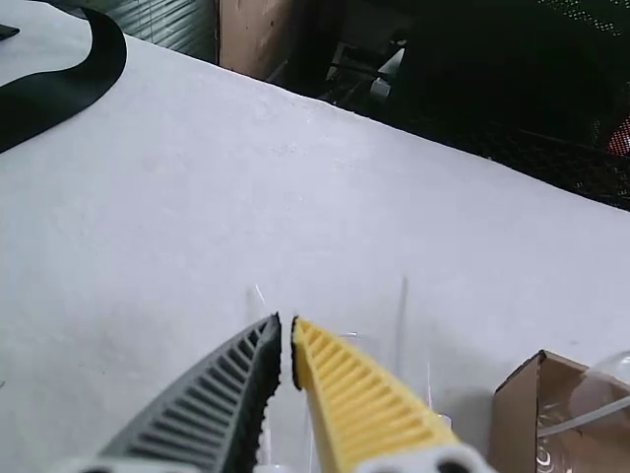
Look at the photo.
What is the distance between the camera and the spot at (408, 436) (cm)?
8.7 cm.
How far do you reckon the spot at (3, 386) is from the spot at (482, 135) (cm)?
60.9 cm.
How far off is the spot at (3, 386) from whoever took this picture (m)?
0.219 m.
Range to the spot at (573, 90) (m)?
0.575 m.
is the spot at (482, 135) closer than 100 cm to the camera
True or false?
True.
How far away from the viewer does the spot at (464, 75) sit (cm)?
60.2 cm.
